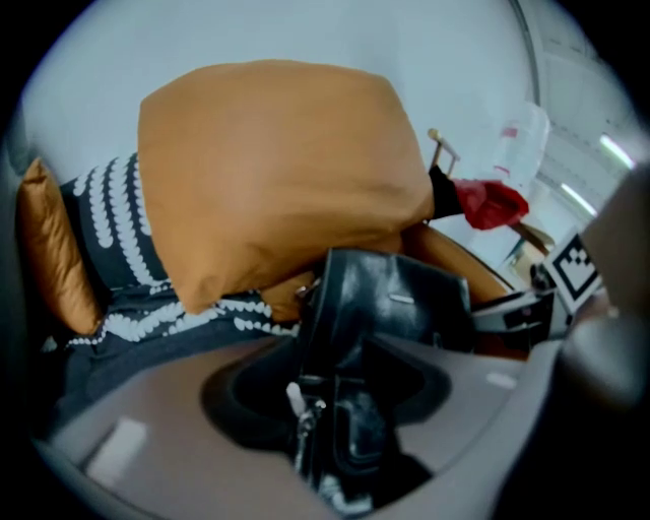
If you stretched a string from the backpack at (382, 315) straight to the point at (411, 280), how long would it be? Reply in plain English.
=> I'd say 0.060 m.
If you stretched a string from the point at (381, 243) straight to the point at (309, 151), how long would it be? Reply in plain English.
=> I'd say 0.194 m.
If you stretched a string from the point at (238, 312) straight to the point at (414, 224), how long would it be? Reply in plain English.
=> I'd say 0.425 m.
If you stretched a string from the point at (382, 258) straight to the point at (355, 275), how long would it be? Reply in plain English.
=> I'd say 0.043 m.
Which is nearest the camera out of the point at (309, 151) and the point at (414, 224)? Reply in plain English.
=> The point at (309, 151) is nearer the lens.
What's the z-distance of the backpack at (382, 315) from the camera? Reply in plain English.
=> 0.162 m from the camera.
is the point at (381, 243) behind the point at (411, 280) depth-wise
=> yes
